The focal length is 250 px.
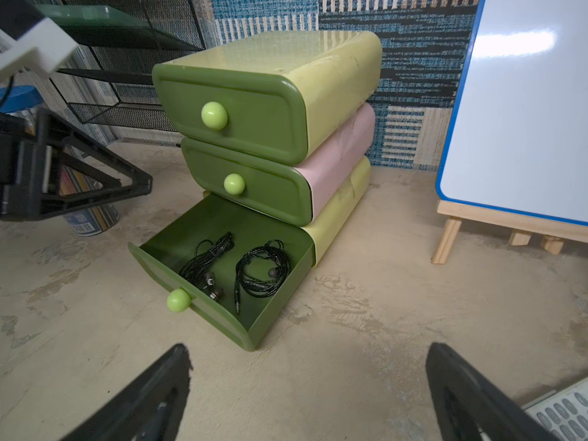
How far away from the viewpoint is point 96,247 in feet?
1.412

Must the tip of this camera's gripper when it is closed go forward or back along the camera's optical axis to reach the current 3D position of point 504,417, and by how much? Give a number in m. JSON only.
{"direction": "back", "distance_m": 0.037}

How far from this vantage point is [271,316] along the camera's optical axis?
0.269 m

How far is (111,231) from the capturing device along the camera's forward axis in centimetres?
45.7

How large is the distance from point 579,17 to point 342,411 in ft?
1.310

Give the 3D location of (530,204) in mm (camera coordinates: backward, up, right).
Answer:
(-255, 16, 261)

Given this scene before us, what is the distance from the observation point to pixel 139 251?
0.303 m

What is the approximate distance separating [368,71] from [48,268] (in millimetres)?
529

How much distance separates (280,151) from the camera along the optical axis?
23.9 cm

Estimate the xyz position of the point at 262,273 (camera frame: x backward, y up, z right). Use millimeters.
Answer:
(-348, -69, -42)

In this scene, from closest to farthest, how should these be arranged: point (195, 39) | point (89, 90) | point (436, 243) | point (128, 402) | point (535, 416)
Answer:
point (128, 402)
point (535, 416)
point (436, 243)
point (195, 39)
point (89, 90)

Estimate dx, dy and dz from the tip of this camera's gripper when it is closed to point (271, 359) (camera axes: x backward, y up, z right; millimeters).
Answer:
(-173, -88, -30)

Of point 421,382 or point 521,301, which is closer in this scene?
point 421,382

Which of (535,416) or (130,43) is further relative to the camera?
(130,43)

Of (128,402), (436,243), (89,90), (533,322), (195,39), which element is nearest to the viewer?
(128,402)

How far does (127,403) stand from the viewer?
2.75 inches

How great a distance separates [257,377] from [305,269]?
11.9 cm

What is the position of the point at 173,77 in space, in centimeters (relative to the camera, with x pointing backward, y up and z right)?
(-26.4, 13.8, -12.3)

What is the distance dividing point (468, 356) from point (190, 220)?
39.3 cm

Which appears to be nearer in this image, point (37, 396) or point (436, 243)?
point (37, 396)

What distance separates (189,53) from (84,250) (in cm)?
42.3

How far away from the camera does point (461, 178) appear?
27.8cm

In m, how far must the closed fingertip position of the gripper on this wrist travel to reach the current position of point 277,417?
0.181

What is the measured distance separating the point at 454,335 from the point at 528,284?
0.421ft

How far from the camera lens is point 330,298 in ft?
1.023

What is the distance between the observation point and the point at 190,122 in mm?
292

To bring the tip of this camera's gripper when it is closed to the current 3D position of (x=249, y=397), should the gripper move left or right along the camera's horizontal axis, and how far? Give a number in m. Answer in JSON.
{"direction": "left", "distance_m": 0.049}
